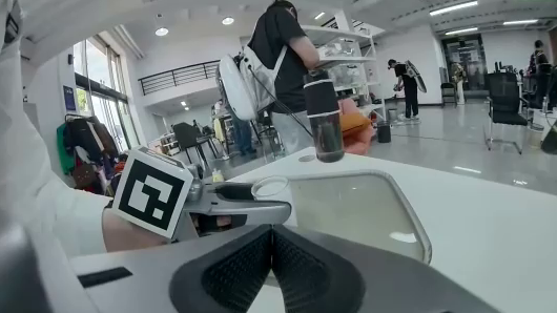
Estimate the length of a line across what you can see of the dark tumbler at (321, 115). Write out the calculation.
Real size ~ 8.4 cm
Edges: (308, 118), (339, 113)
Size in the image = sqrt((339 - 308)**2 + (118 - 113)**2) = 31 px
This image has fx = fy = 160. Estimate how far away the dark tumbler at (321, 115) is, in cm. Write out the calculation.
Depth = focal length * real size / size in the image = 160 * 8.4 / 31 = 43.4 cm
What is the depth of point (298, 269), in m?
0.07
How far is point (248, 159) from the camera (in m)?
2.49
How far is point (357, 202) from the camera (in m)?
0.25
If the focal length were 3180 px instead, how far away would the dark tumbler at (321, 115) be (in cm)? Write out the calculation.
Depth = focal length * real size / size in the image = 3180 * 8.4 / 31 = 861.7 cm
